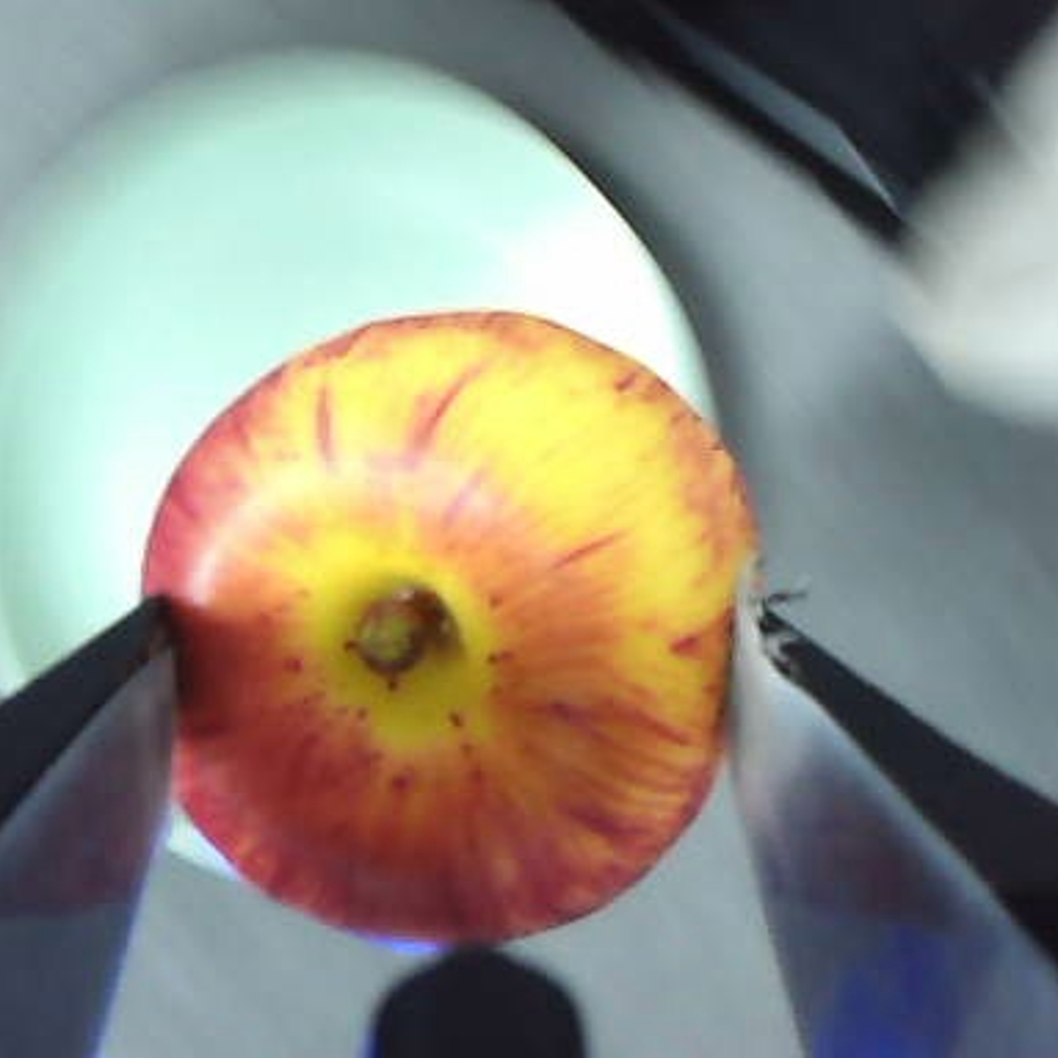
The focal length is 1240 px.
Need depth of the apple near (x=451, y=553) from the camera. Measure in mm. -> Maybe 120 millimeters.
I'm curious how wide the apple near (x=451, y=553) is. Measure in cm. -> Around 5.9 centimeters across.
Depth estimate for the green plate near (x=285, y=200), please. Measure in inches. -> I'd estimate 13.8 inches.
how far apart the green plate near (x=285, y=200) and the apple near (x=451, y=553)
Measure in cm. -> approx 24.5 centimeters
